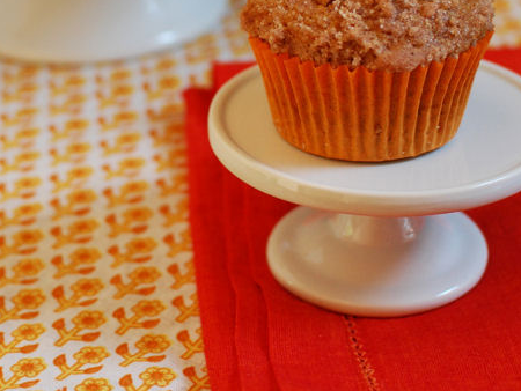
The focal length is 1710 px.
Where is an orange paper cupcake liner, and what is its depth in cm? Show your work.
Position in the image: (366, 104)
Edges: (269, 104), (466, 104)
Span in pixels = 466 - 269 = 197 px
Actual span ≈ 5.7 cm
Depth = focal length × actual span / span in pixels = 1710 × 5.7 / 197 = 49.5 cm
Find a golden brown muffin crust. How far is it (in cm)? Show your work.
Position in the image: (368, 0)
Edges: (246, 5), (491, 0)
Span in pixels = √((491 - 246)² + (5 - 0)²) = 245 px
Actual span ≈ 7.1 cm
Depth = focal length × actual span / span in pixels = 1710 × 7.1 / 245 = 49.6 cm
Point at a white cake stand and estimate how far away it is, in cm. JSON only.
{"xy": [389, 200], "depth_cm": 47.4}
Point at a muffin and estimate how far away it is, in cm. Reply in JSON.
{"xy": [368, 42], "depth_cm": 48.2}
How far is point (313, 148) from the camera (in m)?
0.501
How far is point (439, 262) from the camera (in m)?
0.519
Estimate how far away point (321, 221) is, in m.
0.535
